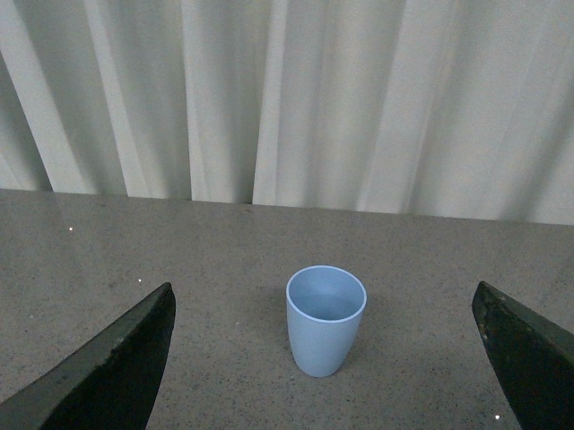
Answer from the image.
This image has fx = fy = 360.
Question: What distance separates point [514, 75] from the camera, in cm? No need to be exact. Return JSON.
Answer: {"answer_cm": 54}

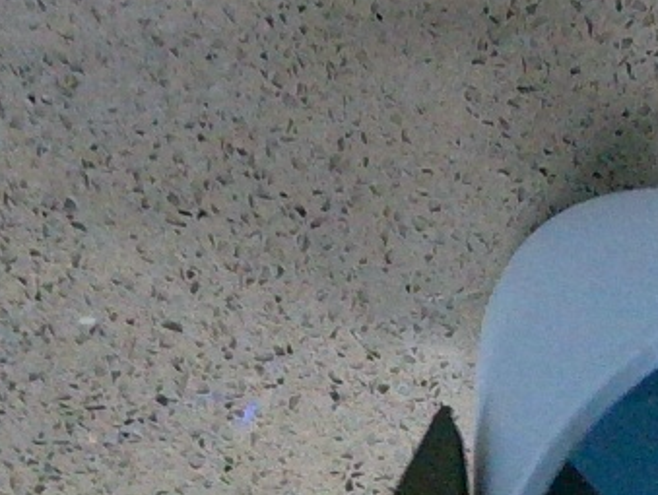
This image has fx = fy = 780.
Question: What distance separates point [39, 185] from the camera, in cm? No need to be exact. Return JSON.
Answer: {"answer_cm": 17}

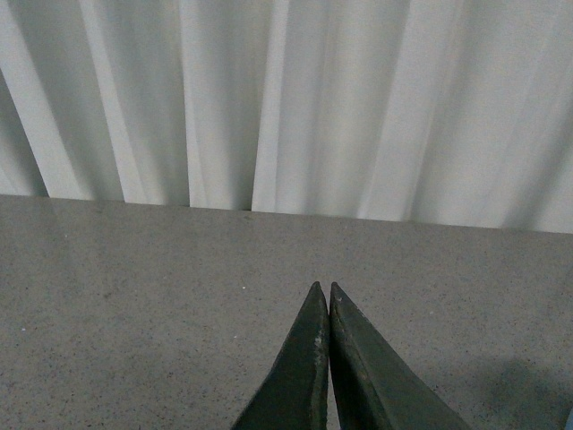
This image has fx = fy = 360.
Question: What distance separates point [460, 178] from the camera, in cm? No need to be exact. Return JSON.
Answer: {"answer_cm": 63}

